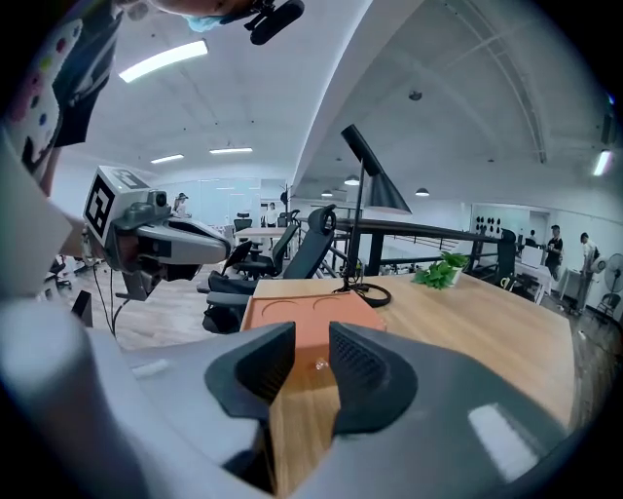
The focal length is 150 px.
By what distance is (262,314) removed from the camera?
26.3 centimetres

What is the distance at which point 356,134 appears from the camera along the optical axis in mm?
326

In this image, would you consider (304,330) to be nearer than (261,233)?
Yes

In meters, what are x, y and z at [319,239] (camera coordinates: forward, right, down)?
(0.806, 0.051, -0.058)

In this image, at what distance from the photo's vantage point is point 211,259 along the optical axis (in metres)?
0.146

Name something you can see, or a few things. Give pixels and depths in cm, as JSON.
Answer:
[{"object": "lamp", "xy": [375, 190], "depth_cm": 37.9}, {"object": "small green plant", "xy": [440, 272], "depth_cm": 51.8}]

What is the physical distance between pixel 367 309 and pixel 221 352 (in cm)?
29.2

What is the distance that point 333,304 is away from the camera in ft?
1.022

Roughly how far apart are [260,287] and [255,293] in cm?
4.5

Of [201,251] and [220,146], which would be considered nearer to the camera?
[201,251]

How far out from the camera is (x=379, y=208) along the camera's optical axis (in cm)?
38.7

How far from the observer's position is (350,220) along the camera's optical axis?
2.577 feet

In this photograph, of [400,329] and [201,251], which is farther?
[400,329]

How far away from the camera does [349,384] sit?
0.079 metres

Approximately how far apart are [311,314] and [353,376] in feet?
0.675

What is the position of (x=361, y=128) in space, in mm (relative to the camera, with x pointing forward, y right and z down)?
(2960, 1275, -3029)

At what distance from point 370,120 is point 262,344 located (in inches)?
165.92

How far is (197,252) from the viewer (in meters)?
0.135
